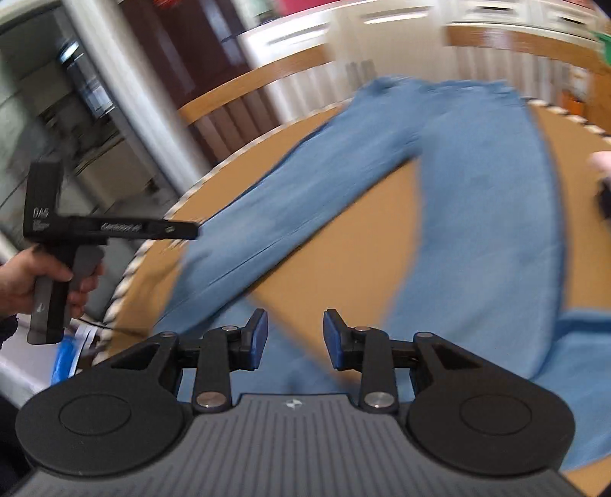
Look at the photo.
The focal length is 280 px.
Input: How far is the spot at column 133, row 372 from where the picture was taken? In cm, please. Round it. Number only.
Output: 6
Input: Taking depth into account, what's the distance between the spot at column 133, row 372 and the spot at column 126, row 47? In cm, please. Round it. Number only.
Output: 233
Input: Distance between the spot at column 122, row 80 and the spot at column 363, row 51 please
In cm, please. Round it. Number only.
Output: 182
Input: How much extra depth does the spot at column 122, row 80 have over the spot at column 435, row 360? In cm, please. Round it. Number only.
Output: 148
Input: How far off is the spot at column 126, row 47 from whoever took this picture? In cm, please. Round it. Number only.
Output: 133
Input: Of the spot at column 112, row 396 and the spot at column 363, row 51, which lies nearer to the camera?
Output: spot at column 112, row 396
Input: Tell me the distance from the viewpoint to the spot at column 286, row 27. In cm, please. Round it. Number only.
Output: 88
